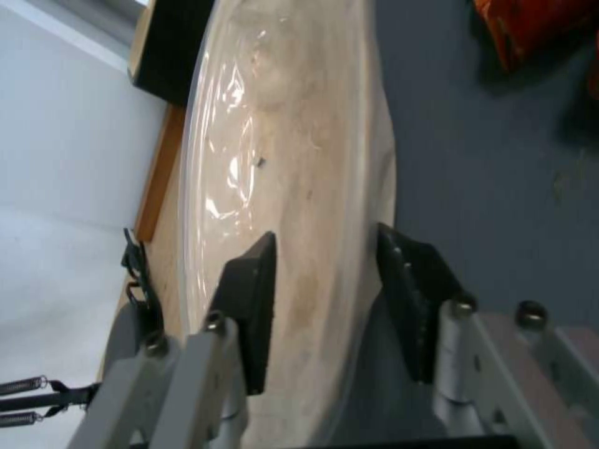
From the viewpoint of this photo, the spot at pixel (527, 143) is 12.8 centimeters away.
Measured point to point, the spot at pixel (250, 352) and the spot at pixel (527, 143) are 13.0 centimeters apart.
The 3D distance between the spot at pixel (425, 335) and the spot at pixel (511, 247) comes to 7.1 centimeters.
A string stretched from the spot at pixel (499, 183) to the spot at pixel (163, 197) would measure 42.8 centimeters.
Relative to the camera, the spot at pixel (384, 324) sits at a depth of 17.3 centimeters.
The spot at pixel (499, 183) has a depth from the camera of 13.3 centimeters.
